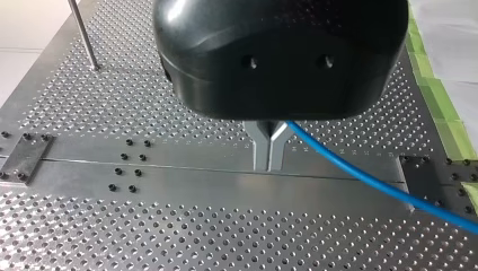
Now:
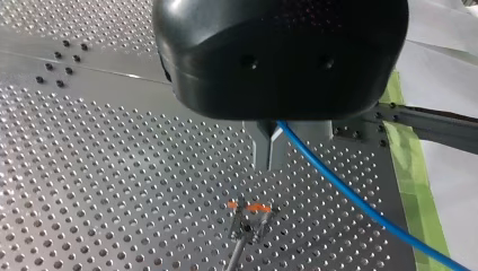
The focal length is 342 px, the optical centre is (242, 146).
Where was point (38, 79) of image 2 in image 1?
[111, 187]
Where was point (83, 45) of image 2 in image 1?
[147, 142]
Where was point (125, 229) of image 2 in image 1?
out of view
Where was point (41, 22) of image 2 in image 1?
[101, 121]
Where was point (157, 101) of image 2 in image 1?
[227, 193]
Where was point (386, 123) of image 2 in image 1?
[465, 185]
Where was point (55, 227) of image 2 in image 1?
out of view
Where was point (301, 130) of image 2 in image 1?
[378, 206]
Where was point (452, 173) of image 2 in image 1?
out of view
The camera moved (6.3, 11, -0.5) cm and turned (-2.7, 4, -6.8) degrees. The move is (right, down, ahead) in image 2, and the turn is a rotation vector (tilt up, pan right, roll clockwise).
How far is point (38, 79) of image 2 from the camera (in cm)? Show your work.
Same point in image 1: (111, 187)
Lens distortion: small
Corrected for the turn = (111, 187) rotated by (2.7, -4, 6.8) degrees = (80, 154)
Shift in y = 154 - 79 = 75 px
Pixels from centre = 154 - 146 = 8 px
Depth = (focal length * move down - pixels from centre * move ahead) / shift = (342 * 11 - 8 * (-0.5)) / 75 = (3762 - (-4)) / 75 = 3766 / 75 = 50.2 cm
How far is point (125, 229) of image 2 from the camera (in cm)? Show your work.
Same point in image 1: out of view, so can't triangulate
Depth ≈ 39.4 cm
